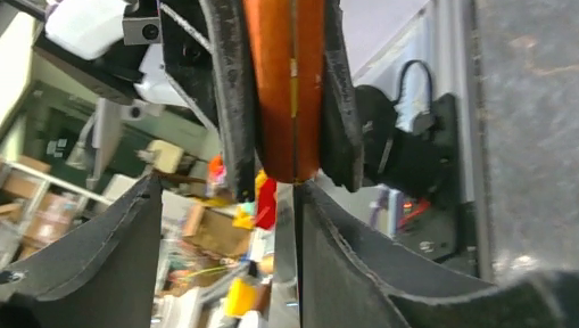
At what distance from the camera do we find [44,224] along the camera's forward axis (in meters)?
3.956

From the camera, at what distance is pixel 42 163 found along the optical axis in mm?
4167

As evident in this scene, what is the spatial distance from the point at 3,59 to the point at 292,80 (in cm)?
489.6

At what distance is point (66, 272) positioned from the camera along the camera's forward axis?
7.3cm

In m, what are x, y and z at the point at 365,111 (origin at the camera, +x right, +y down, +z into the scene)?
(0.072, -0.052, 0.484)

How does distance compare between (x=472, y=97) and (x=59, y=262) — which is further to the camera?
(x=472, y=97)

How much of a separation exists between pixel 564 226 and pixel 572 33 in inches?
7.15

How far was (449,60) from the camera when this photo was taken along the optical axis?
2.042 ft

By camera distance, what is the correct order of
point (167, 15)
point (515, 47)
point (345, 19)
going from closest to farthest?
1. point (167, 15)
2. point (515, 47)
3. point (345, 19)

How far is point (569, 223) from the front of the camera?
39.1 cm

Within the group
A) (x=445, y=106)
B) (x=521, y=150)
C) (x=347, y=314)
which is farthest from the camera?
(x=445, y=106)

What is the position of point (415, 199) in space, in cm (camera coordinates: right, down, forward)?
(13.2, 3.7, 54.9)

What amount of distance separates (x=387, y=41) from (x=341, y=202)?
280 millimetres

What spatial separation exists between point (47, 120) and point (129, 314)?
472.5 cm

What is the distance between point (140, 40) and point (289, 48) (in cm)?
9.4

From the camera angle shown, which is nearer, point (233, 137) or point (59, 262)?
point (59, 262)

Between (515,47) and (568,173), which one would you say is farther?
(515,47)

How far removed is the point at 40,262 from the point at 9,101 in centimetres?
477.1

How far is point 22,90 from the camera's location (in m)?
4.180

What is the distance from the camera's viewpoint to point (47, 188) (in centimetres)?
406.7

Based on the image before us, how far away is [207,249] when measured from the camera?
3443 mm

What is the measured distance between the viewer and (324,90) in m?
0.108

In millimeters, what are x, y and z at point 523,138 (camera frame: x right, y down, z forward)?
(207, -24, 465)
